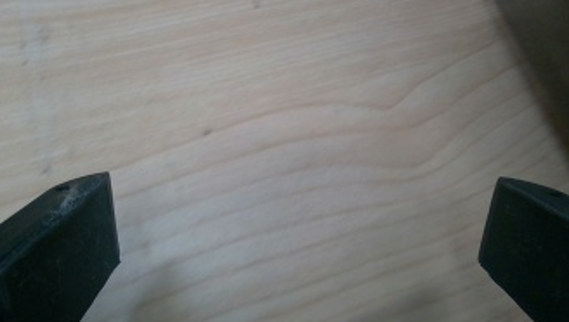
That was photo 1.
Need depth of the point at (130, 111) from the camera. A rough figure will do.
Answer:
13 cm
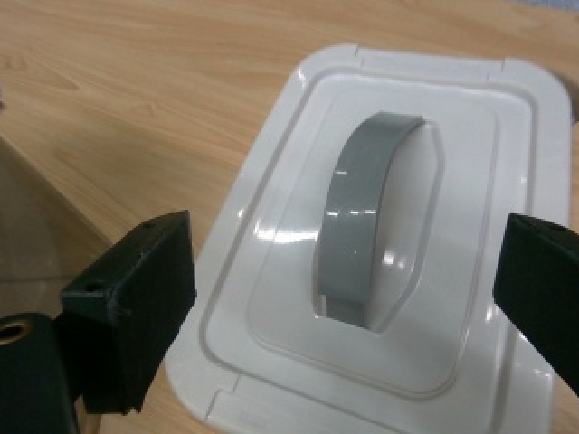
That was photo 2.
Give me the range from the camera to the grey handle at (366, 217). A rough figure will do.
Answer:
16 cm
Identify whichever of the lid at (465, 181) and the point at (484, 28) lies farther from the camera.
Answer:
the point at (484, 28)
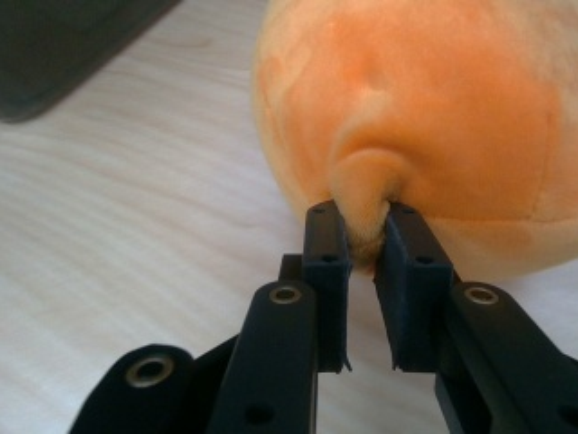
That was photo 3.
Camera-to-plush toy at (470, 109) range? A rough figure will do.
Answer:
10 cm
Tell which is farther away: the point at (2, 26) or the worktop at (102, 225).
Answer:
the point at (2, 26)
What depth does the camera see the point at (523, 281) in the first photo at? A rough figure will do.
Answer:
8 cm
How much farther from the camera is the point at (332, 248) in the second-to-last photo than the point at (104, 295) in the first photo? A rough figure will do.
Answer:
7 cm
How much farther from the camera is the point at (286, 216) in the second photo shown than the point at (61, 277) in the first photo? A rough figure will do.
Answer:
16 cm
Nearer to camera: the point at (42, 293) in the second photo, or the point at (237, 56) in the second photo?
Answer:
the point at (42, 293) in the second photo
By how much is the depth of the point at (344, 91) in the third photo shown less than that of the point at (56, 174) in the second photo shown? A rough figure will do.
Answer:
17 cm
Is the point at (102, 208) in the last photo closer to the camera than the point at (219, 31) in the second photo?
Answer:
yes
